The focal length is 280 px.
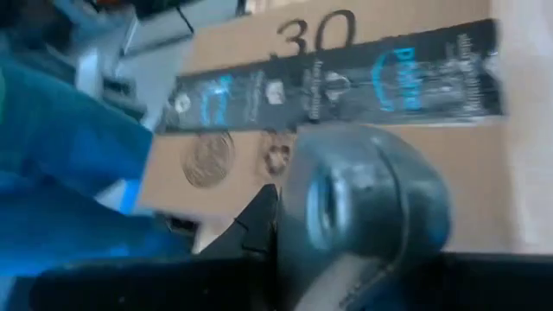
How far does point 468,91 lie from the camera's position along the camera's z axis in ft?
0.610

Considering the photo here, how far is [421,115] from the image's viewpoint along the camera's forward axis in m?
0.193

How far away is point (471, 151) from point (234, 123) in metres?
0.182

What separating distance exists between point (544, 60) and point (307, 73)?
0.714 ft

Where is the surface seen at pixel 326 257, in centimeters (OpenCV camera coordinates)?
(1.2, 2.3, 6.3)

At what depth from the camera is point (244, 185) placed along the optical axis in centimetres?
22.8

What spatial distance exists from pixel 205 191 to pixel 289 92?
0.113m

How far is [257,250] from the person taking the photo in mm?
66

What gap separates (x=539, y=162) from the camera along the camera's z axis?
0.225m

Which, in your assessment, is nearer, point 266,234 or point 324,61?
point 266,234

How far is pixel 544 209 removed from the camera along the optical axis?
213 mm

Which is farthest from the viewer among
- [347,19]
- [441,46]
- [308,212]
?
[347,19]

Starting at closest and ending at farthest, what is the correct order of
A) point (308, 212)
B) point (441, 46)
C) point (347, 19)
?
point (308, 212) → point (441, 46) → point (347, 19)

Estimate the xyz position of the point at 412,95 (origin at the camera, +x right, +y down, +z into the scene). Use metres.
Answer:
(0.099, -0.042, 0.200)

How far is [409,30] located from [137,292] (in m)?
0.249

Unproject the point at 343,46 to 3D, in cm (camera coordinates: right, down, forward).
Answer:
(5.8, -9.2, 23.8)

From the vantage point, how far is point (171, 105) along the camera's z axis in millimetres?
302

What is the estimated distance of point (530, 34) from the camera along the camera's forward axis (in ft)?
0.870

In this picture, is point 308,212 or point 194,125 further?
point 194,125

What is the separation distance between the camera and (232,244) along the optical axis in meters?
0.068

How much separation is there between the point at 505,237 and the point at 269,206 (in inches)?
7.47

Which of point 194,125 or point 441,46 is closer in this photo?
point 441,46
